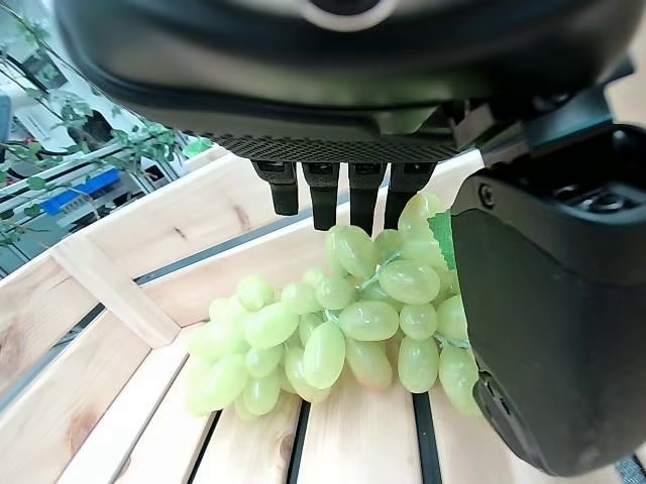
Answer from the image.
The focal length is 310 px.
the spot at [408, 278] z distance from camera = 13.5 cm.
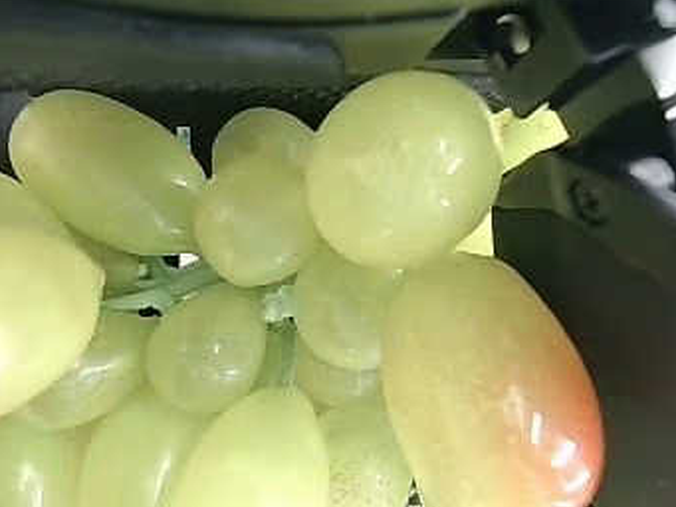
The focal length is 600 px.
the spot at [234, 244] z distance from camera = 10.0 cm.
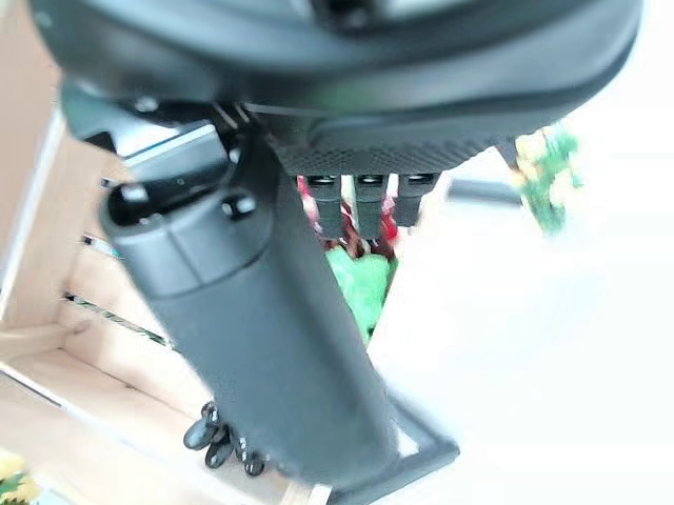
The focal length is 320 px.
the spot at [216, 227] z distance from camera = 4.5 cm.
